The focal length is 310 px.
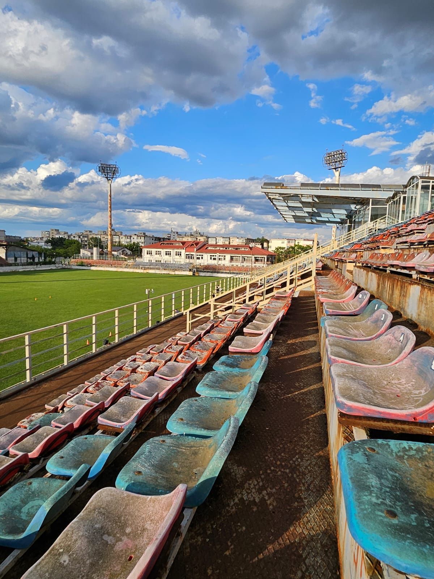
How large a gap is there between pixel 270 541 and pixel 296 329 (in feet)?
16.5

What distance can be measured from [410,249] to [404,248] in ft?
3.20

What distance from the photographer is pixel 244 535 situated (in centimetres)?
163

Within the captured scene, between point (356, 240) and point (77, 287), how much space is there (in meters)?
25.6

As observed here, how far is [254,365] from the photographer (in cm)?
332

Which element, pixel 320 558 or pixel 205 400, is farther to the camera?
pixel 205 400

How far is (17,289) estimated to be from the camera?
28.1 meters

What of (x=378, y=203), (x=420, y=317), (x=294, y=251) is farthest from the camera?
(x=294, y=251)

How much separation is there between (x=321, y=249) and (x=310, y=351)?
78.6 ft

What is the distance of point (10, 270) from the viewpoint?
168ft

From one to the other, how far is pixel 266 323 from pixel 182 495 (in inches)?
175

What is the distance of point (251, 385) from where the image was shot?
2.44m

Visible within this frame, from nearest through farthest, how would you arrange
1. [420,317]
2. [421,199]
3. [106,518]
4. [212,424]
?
[106,518], [212,424], [420,317], [421,199]

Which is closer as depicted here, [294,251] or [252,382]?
[252,382]

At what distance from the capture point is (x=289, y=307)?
8039 mm

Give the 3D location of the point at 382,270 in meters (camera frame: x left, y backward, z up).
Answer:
(-3.40, -6.25, 0.39)

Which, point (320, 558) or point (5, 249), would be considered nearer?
point (320, 558)

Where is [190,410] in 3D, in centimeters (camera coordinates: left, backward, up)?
(23, -261, -104)

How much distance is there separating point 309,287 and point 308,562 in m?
13.7

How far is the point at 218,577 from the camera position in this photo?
1430 mm

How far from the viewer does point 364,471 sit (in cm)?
106

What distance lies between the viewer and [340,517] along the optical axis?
1.57m

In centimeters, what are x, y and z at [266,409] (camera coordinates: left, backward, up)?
(-48, -297, -117)
